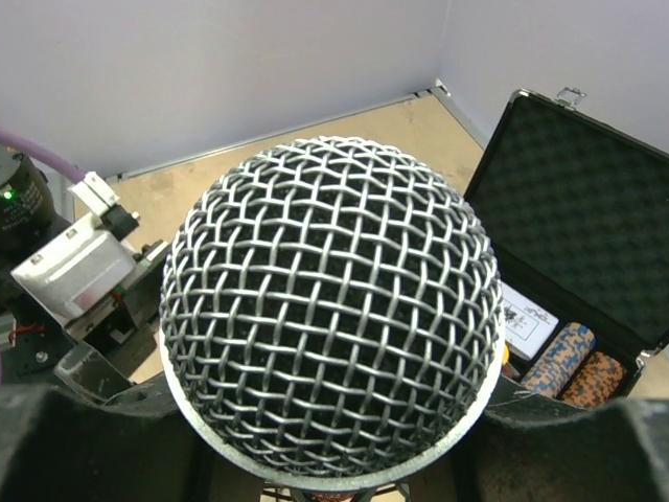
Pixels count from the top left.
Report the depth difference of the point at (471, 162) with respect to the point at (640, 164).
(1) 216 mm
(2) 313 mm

2

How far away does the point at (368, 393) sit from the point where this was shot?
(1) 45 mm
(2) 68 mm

2

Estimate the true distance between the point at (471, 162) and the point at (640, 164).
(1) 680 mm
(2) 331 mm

2

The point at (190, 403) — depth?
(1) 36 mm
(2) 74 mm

2

